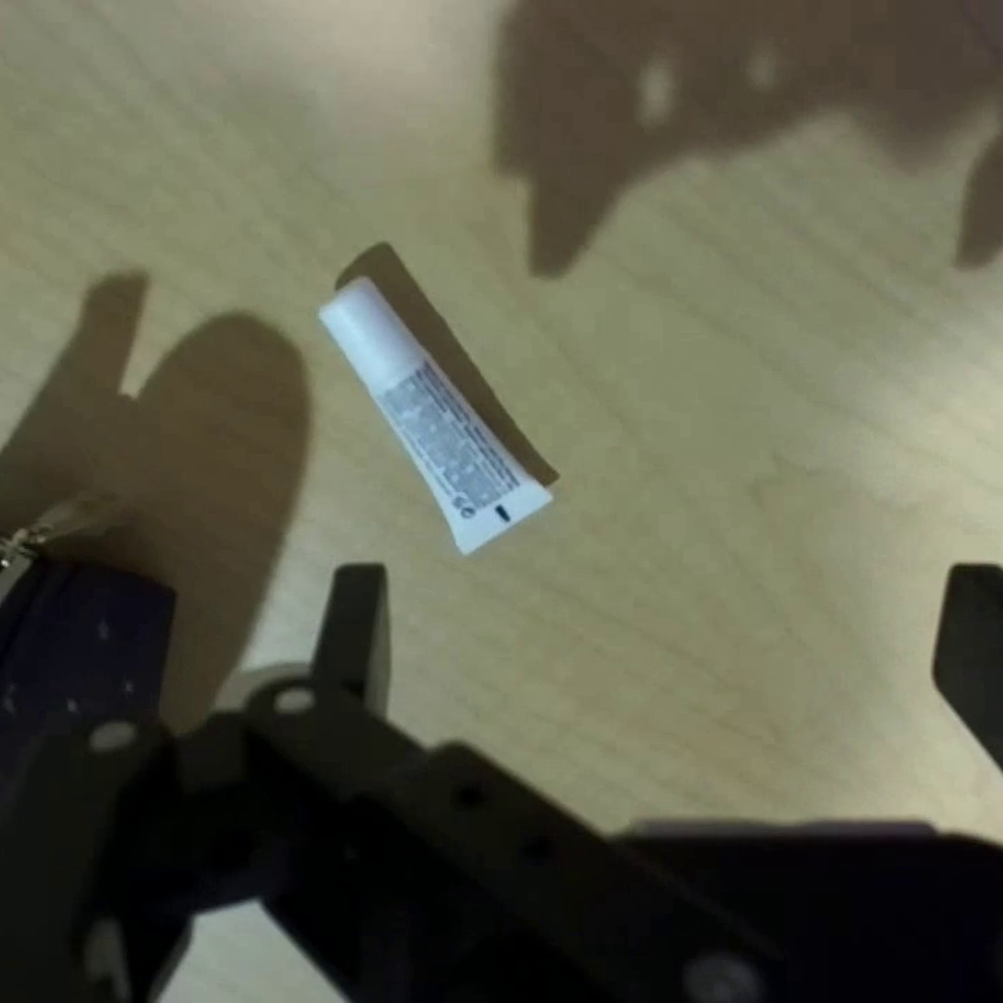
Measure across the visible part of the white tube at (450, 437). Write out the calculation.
True size ≈ 6.9 cm
Edges: (351, 282), (509, 528)
Size in pixels = √((509 − 351)² + (528 − 282)²) = 292 px
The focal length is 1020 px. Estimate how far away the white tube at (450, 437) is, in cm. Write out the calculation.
Distance from the camera = focal length × true size ÷ size in pixels = 1020 × 6.9 ÷ 292 = 24.1 cm
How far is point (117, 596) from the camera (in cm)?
22.9
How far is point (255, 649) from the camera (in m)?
0.259
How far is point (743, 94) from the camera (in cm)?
22.5
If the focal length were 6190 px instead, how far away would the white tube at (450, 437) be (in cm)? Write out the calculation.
Distance from the camera = focal length × true size ÷ size in pixels = 6190 × 6.9 ÷ 292 = 146.3 cm
